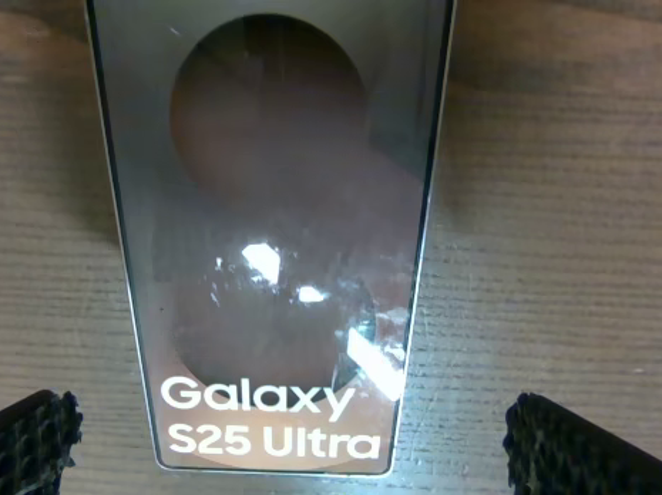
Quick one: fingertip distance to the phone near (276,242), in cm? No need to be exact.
4 centimeters
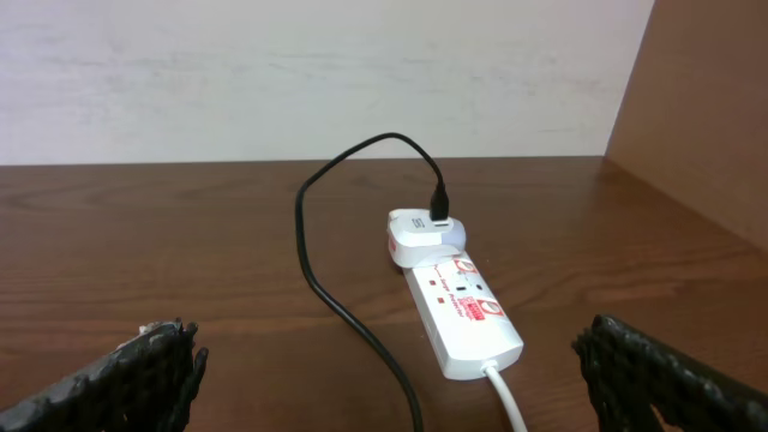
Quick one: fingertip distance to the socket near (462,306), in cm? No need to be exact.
23 centimeters
